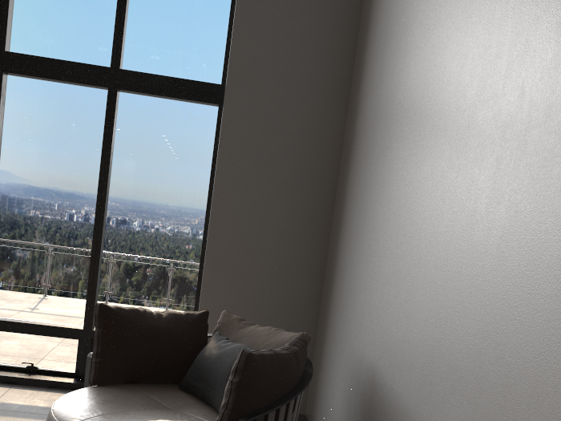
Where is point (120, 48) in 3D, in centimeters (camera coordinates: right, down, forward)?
(-123, -123, 557)

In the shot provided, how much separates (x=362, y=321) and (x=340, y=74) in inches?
88.2

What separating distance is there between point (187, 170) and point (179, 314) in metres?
1.59

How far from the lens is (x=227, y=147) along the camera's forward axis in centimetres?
549

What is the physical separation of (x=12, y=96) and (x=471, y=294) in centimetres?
429

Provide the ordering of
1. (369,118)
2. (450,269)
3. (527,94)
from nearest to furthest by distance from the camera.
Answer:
1. (527,94)
2. (450,269)
3. (369,118)

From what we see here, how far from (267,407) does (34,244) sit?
295 cm

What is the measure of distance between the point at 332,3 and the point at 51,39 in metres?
2.18

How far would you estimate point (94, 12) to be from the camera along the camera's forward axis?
5.65 m

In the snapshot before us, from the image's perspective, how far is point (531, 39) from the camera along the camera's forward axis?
2399mm

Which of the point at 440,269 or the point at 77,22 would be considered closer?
the point at 440,269

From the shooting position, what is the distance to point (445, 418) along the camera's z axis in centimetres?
259

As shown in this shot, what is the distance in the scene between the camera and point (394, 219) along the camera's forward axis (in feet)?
12.3

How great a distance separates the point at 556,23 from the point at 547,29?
6 centimetres

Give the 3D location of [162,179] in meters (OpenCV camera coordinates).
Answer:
(-0.95, -0.24, 5.71)

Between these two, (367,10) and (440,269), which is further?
(367,10)

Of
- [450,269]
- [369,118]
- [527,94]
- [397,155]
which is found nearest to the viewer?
[527,94]

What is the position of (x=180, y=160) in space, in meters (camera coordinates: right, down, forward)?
(-0.80, -0.39, 5.72)

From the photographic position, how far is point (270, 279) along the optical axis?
5524 millimetres

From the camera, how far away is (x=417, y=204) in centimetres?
339

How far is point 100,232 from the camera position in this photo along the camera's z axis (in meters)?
5.55

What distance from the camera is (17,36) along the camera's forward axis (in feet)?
18.3

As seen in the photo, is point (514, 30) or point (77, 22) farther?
point (77, 22)
